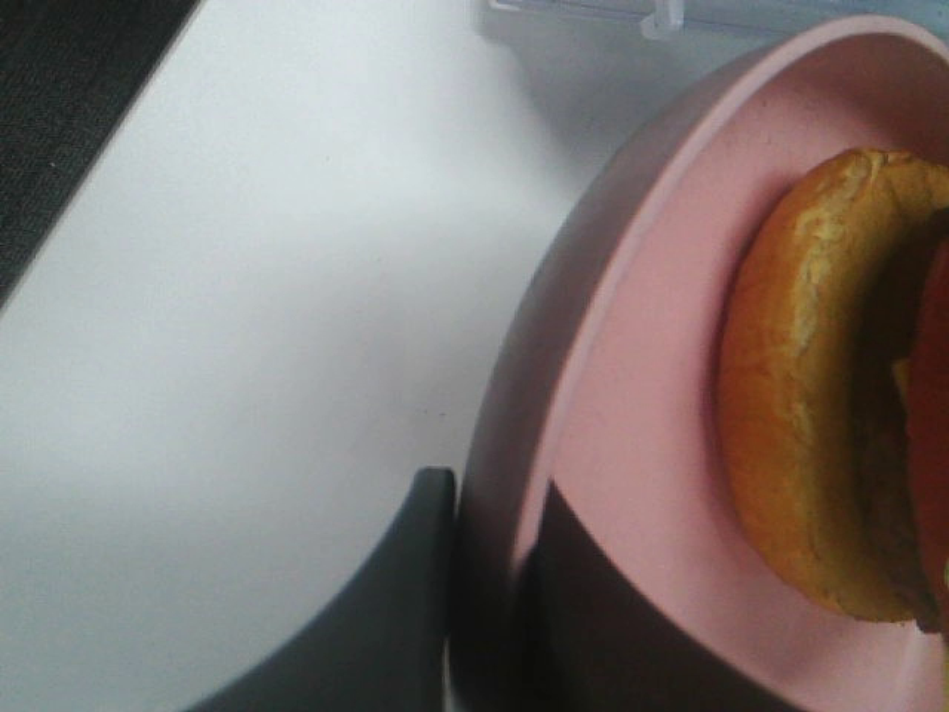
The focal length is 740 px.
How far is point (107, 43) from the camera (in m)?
0.85
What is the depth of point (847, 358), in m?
0.14
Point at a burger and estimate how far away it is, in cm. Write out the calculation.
Position in the image: (832, 393)
Edge pixels: (832, 157), (832, 610)
Size in pixels = 610 − 157 = 453 px
Real size ≈ 8.9 cm
Distance from the camera = focal length × real size ÷ size in pixels = 740 × 8.9 ÷ 453 = 14.5 cm
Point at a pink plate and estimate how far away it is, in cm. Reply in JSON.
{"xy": [598, 401], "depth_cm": 13.8}
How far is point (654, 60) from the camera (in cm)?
31.9
